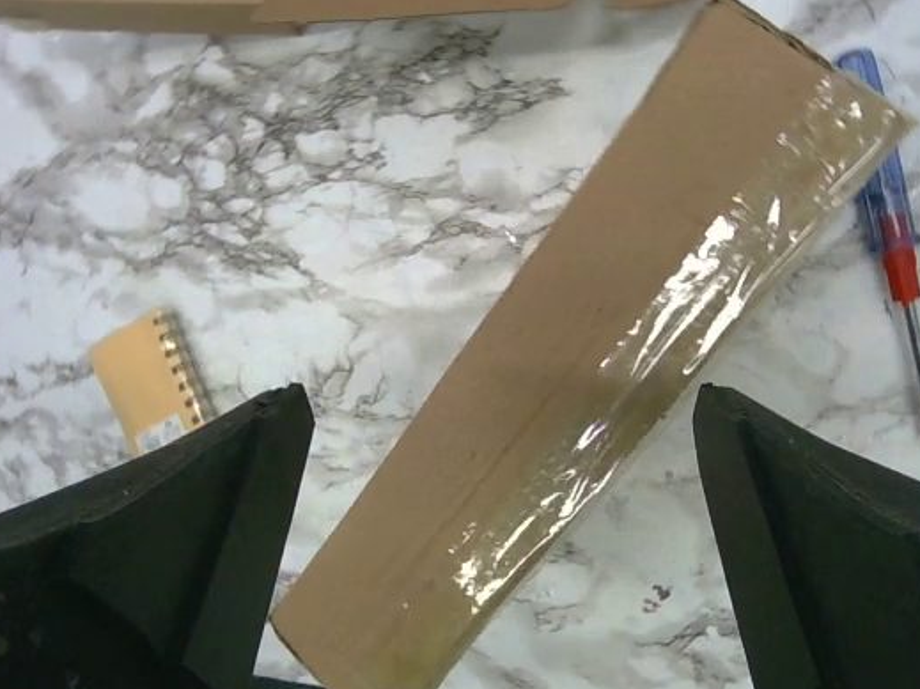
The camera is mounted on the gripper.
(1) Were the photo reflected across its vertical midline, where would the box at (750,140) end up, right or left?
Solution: left
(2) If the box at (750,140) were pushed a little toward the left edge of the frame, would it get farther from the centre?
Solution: no
